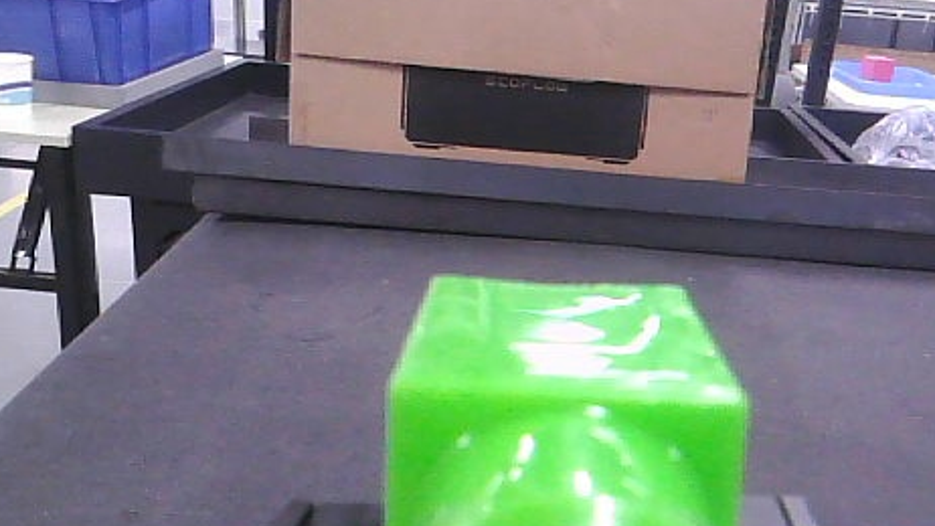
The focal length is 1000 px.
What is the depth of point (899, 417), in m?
0.71
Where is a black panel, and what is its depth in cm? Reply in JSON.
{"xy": [525, 116], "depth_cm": 96.7}
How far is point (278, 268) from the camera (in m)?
0.88
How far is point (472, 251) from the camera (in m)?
0.95
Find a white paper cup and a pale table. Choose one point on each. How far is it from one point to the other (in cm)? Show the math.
White paper cup: pixel (5, 77), depth ≈ 137.3 cm
Pale table: pixel (45, 120), depth ≈ 137.8 cm
Difference across the image ≈ 7.7 cm
Depth difference = 137.8 - 137.3 = 0.5 cm
Straight-line distance = √(difference across the image² + depth difference²) = √(7.7² + 0.5²) = 7.7 cm
